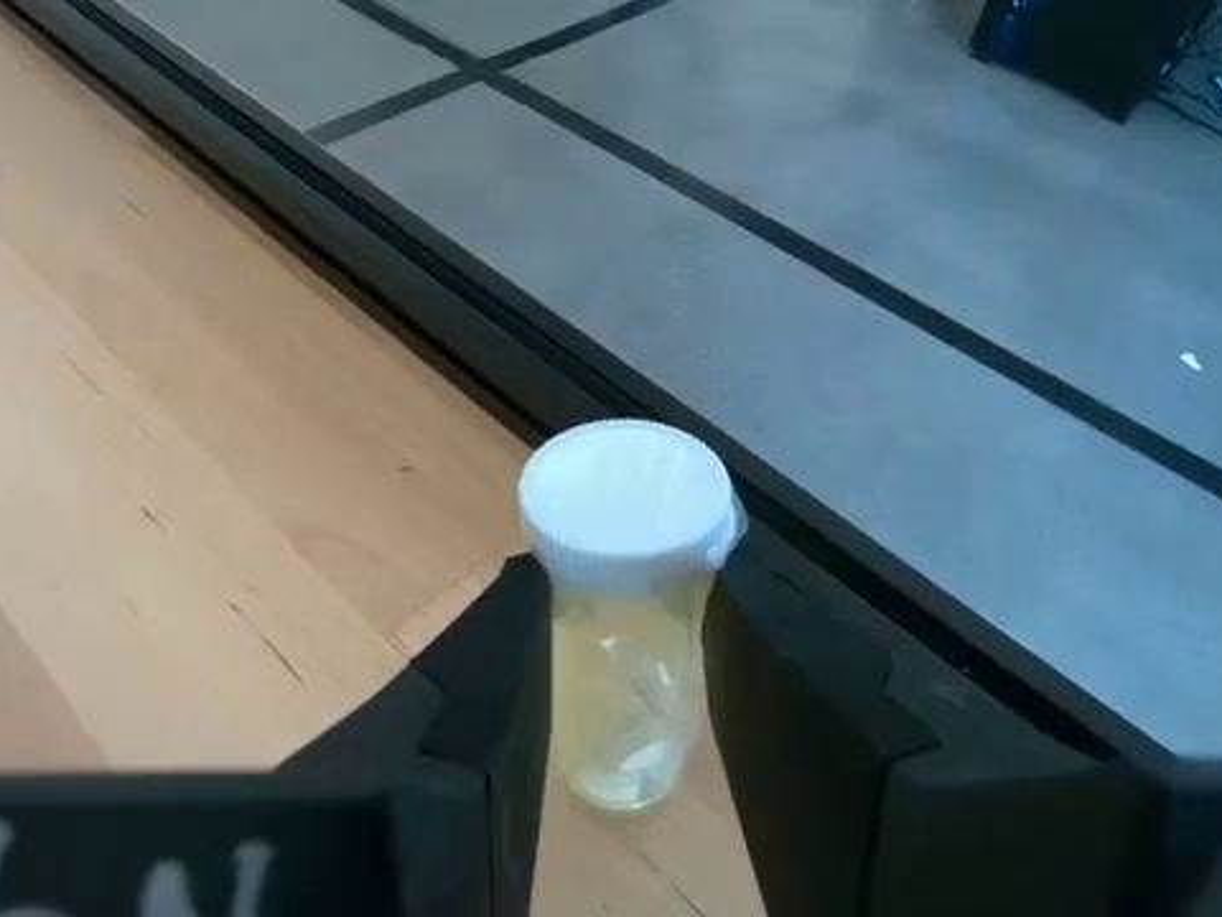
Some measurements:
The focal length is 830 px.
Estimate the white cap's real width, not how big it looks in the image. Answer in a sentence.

The true width of the white cap is 2.7 centimeters.

